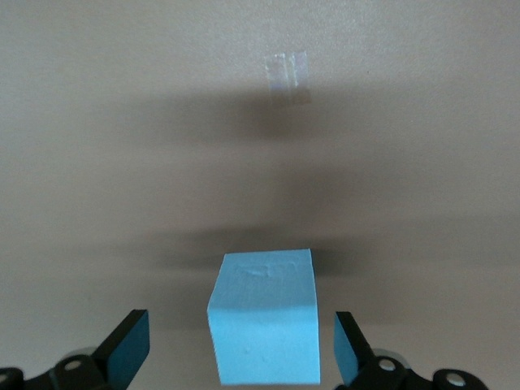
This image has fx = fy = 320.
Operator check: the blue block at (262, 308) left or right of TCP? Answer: right
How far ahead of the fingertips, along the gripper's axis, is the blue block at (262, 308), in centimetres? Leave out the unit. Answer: 1.2
